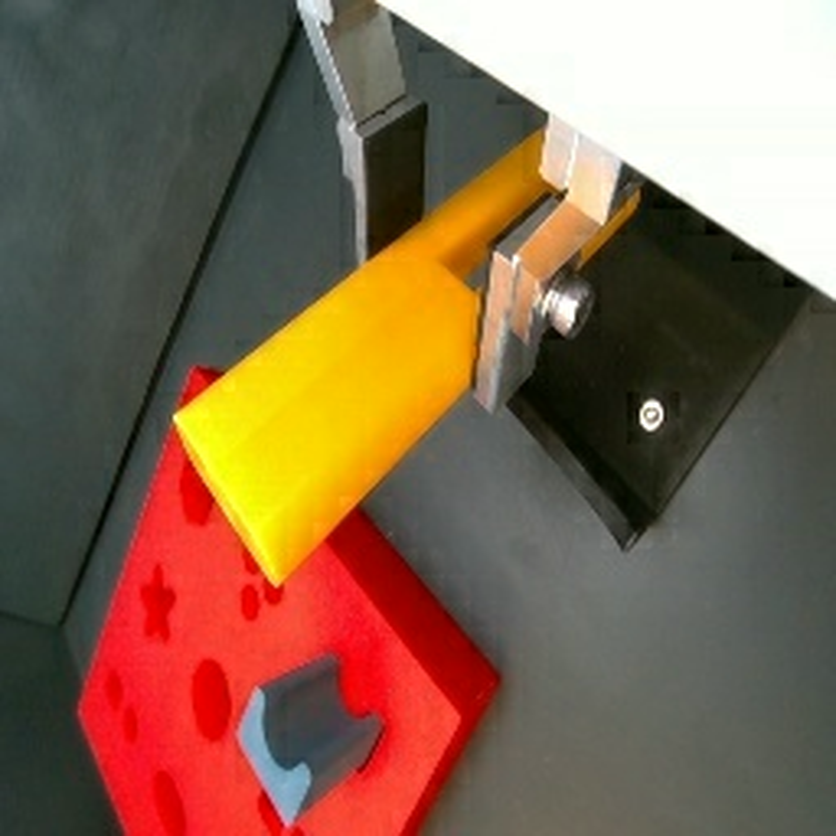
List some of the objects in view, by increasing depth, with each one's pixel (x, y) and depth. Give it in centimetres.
black plastic plate: [687, 315]; 22.1 cm
blue-gray plastic block: [298, 736]; 22.5 cm
red shape board: [194, 622]; 31.5 cm

